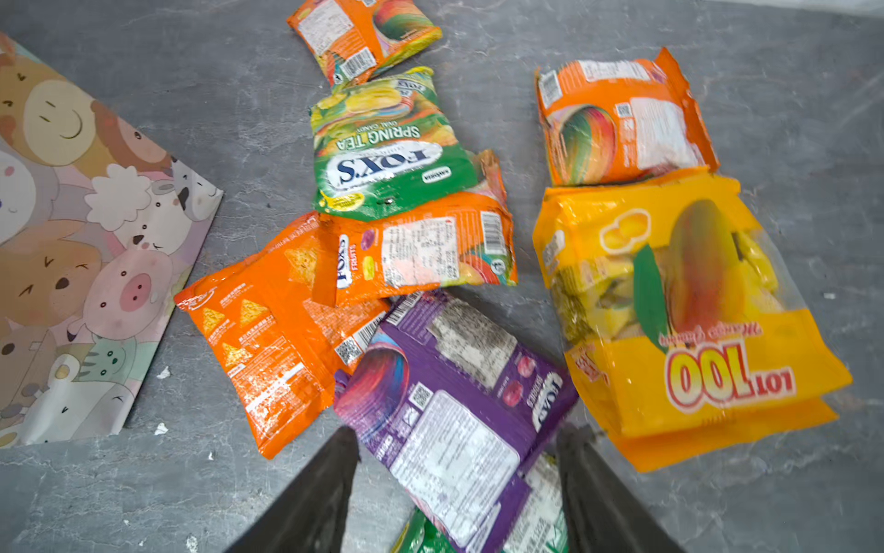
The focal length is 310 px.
Between the orange fruit-candy packet @ (621, 121) and the image centre, which has the larger pixel x-coordinate, the object or the centre?
=> the object
Suppose the camera were aimed squarely at the green packet @ (391, 160). Which way, left or right, should it pan to center the orange fruit-candy packet @ (621, 121)?
=> right
If this were one lens of a stereo pair, which would show the larger disparity between left and right images: the yellow packet @ (704, 365) or the green packet @ (391, 160)?
=> the yellow packet
If the yellow packet @ (704, 365) tows the purple packet @ (456, 404) behind it, which way is the pair heading in the image, left or right?
=> right
